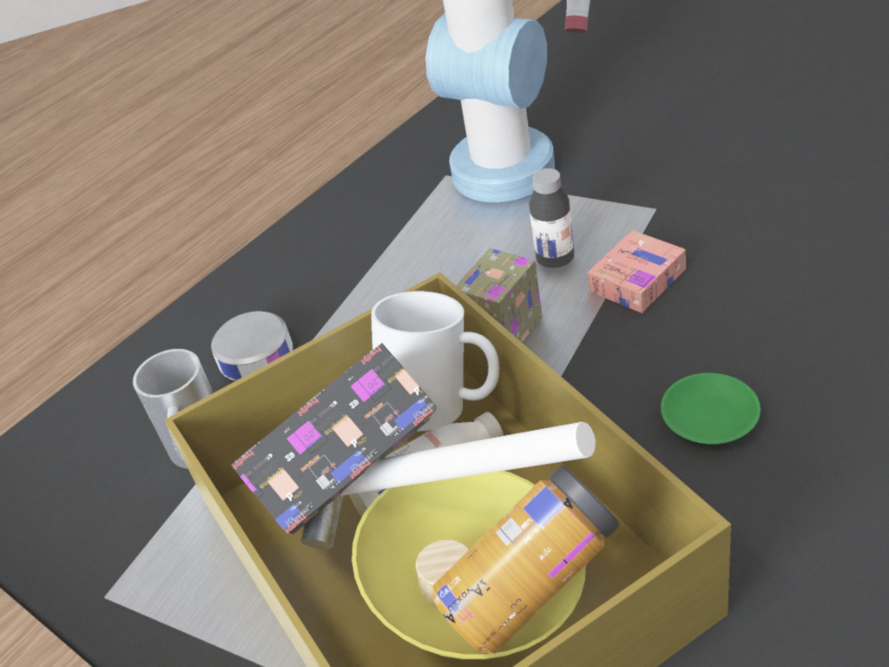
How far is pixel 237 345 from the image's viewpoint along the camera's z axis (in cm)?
113.8

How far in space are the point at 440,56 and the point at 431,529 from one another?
1.973 ft

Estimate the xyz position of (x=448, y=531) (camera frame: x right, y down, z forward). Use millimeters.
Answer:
(3, 165, 873)

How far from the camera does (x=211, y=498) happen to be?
88.8cm

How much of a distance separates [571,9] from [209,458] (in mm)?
795

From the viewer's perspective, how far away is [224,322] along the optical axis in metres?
1.23

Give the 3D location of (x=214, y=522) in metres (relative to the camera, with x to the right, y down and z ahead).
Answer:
(-0.220, 0.181, 1.002)

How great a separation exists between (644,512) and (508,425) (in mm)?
197

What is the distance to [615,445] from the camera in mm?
859

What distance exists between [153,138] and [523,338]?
2.46 meters

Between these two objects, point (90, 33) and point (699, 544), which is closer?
point (699, 544)

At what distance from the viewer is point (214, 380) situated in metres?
1.15

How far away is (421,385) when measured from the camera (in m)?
0.94

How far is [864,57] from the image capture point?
142.7 cm

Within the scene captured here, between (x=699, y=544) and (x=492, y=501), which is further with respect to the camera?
(x=492, y=501)

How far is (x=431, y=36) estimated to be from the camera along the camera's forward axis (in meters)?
1.23

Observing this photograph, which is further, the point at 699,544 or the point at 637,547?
the point at 637,547

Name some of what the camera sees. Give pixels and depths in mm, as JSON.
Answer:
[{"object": "jar", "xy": [523, 561], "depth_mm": 726}, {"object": "box", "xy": [636, 271], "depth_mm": 1129}]
